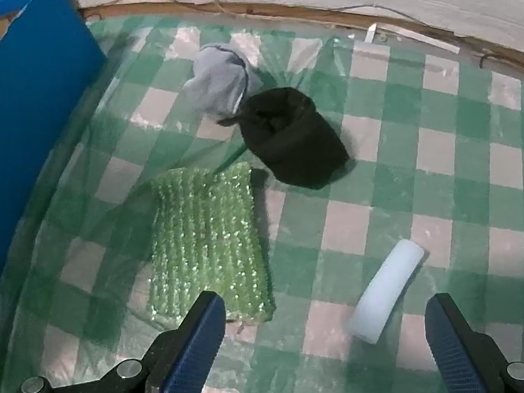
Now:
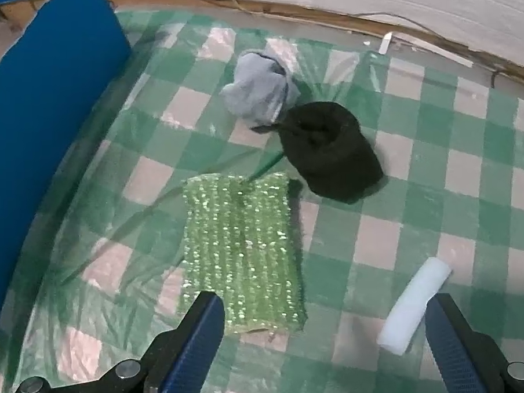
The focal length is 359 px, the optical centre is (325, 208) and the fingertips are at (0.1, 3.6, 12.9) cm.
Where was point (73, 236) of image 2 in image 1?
[50, 238]
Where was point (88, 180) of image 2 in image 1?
[64, 184]
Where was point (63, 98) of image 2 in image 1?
[39, 107]
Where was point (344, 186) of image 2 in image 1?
[309, 171]
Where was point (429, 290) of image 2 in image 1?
[402, 274]
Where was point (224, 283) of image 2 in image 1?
[191, 275]
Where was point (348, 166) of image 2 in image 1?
[305, 149]
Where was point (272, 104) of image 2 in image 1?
[232, 95]
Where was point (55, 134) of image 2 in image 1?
[33, 142]
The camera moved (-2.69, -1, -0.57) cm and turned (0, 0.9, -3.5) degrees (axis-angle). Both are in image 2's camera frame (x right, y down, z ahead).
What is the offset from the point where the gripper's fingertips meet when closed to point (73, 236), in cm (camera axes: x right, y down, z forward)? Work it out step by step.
Same point in image 1: (50, 238)
Lens distortion: too large to triangulate
Depth by eye ≈ 20.8 cm
Right of the camera ≈ -17.8 cm
Down from the camera ≈ 2.0 cm
From the fingertips = (right, down, depth) − fingertips = (-17.8, 2.0, 20.8) − (0.1, 3.6, 12.9) = (-17.9, -1.6, 7.9) cm
Between the fingers? no
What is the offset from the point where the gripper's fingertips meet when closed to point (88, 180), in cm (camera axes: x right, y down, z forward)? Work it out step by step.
Same point in image 1: (64, 184)
Lens distortion: too large to triangulate
Depth by eye ≈ 22.3 cm
Right of the camera ≈ -17.4 cm
Down from the camera ≈ -2.1 cm
From the fingertips = (right, down, depth) − fingertips = (-17.4, -2.1, 22.3) − (0.1, 3.6, 12.9) = (-17.5, -5.7, 9.4) cm
Between the fingers? no
